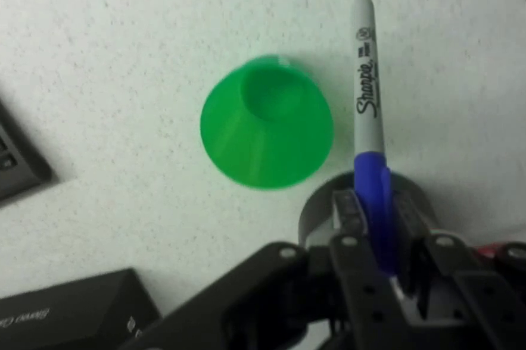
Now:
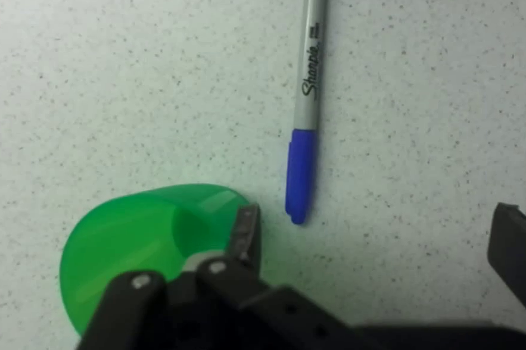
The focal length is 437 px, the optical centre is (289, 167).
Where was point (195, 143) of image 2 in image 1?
[243, 29]
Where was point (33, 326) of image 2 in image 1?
[161, 194]
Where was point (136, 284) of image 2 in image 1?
on the gripper
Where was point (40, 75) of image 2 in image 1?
[106, 5]
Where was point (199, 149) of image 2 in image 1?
[247, 33]
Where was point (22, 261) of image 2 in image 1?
[139, 151]
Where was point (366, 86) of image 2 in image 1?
out of view
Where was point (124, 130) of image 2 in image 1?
[185, 32]
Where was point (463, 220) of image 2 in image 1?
[462, 37]
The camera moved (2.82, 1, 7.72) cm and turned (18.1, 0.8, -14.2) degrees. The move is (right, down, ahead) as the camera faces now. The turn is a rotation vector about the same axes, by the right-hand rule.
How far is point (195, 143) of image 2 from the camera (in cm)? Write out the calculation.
Match in image 1: (243, 29)
Lens distortion: small
Without the rotation = (243, 29) rotated by (-18.1, -0.8, 14.2) degrees = (256, 163)
Parallax in x = 256 - 195 = 61 px
Pixels from centre = 256 - 289 = -33 px
Depth = (focal length * move right - pixels from centre * move ahead) / parallax = (437 * 2.82 - (-33) * 7.72) / 61 = (1232.34 - (-254.76)) / 61 = 1487.1 / 61 = 24.4 cm
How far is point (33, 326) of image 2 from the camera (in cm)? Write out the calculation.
Match in image 1: (161, 194)
Lens distortion: small
Without the rotation = (161, 194) rotated by (-18.1, -0.8, 14.2) degrees = (126, 303)
Parallax in x = 126 - 33 = 93 px
Pixels from centre = 126 - 289 = -163 px
Depth = (focal length * move right - pixels from centre * move ahead) / parallax = (437 * 2.82 - (-163) * 7.72) / 93 = (1232.34 - (-1258.36)) / 93 = 2490.7 / 93 = 26.8 cm
